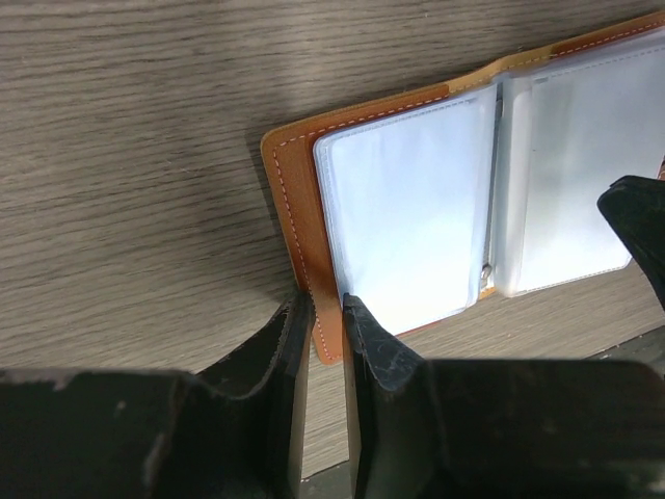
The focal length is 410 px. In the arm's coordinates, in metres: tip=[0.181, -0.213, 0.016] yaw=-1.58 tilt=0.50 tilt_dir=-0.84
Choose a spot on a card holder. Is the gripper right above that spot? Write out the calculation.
Card holder: pixel (379, 229)
Going straight down, the gripper lands at: (324, 301)
Error right in the picture: about 0.019 m
Error up in the picture: about 0.029 m
Picture right, in the arm's axes = (cos(yaw), sin(yaw)) = (cos(-1.58), sin(-1.58)) = (-0.009, -1.000)
Picture up, in the arm's axes = (-sin(yaw), cos(yaw)) = (1.000, -0.009)
Move = error right * picture right + error up * picture up = 0.019 * (-0.009, -1.000) + 0.029 * (1.000, -0.009) = (0.029, -0.019) m
Target = tip + move = (0.181, -0.213) + (0.029, -0.019) = (0.210, -0.232) m
Length of the move = sqrt(0.029^2 + (-0.019)^2) = 0.035 m
Lined up (within 0.02 m)? 0.035 >= 0.02, so no
